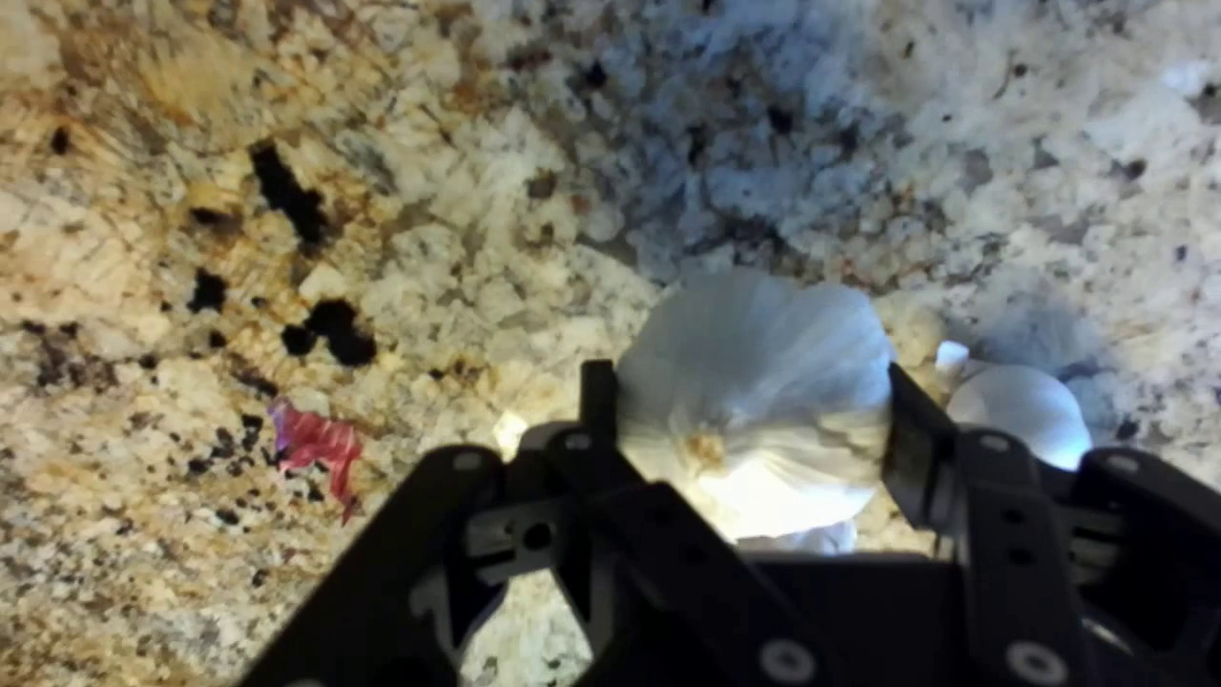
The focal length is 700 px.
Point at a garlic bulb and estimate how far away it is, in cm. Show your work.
Pixel: (756, 359)
Edge pixels: (745, 538), (760, 272)
Apparent size = sqrt((760 - 745)^2 + (538 - 272)^2) = 266 px
True size ≈ 5.6 cm
Distance from the camera = focal length * true size / apparent size = 700 * 5.6 / 266 = 14.7 cm
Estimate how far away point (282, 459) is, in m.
0.227
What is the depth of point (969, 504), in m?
0.098
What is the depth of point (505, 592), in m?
0.123
